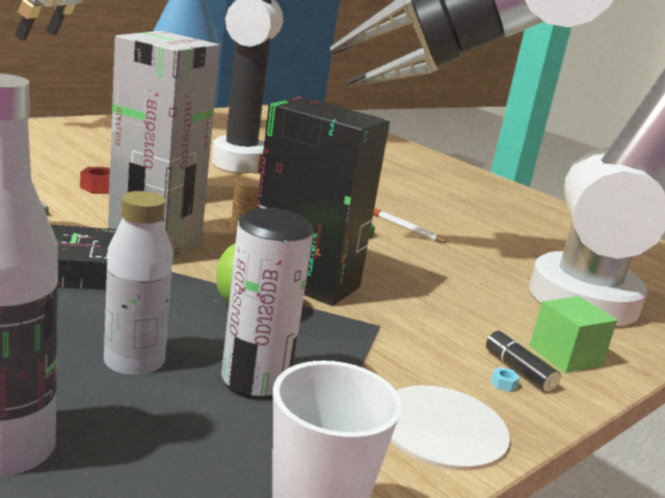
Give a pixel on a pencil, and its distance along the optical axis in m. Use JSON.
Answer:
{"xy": [408, 225], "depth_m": 0.946}

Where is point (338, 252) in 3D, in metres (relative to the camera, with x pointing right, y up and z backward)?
(0.005, -0.003, -0.713)

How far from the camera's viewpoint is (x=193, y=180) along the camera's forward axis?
2.513 feet

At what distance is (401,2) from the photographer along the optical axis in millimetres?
734

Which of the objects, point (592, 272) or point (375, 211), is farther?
point (375, 211)

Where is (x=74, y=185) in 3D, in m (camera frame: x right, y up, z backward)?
(-0.307, 0.076, -0.924)

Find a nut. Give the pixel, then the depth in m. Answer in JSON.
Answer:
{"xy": [505, 379], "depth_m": 0.638}

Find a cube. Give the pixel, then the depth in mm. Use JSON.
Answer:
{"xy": [573, 333], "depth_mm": 672}

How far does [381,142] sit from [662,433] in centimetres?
169.7

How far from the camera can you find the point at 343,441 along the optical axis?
0.395 m

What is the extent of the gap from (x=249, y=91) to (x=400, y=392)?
54.7cm

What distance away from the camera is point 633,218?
2.430 ft

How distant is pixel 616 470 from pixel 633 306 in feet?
4.167

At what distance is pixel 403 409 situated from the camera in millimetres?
587

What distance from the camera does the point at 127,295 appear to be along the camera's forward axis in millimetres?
554

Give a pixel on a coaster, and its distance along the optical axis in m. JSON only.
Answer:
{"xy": [449, 429], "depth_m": 0.572}

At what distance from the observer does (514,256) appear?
3.026 ft

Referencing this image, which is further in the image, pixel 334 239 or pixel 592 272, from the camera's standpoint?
pixel 592 272

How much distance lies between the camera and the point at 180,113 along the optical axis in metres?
0.711

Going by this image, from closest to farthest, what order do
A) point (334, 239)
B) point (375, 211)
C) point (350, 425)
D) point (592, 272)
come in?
1. point (350, 425)
2. point (334, 239)
3. point (592, 272)
4. point (375, 211)

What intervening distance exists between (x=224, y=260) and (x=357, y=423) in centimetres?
25.3
